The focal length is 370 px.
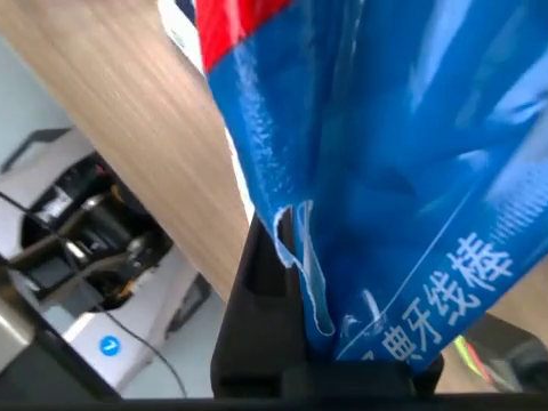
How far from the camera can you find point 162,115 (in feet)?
1.22

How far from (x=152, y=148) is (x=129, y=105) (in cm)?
4.9

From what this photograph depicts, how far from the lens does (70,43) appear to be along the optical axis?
0.37 metres

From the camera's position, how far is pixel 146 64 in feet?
1.22

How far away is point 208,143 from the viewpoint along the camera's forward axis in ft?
1.23

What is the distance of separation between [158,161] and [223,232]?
0.10m

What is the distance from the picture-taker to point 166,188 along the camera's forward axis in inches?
14.55

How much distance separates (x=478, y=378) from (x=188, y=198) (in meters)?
0.35

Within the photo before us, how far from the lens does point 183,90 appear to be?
373 mm

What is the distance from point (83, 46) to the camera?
1.206ft

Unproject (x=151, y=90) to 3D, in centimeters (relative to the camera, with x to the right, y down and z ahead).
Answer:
(-12.3, -11.5, 37.1)

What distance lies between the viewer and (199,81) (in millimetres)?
375

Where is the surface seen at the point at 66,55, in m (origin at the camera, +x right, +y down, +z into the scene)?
(-0.206, -0.150, 0.366)

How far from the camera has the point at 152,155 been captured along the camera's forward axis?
0.37 meters

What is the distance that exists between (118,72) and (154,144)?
8.1 cm

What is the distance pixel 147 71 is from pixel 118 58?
0.105 feet

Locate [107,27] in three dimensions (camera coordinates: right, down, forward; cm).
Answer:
(-16.7, -17.9, 37.0)
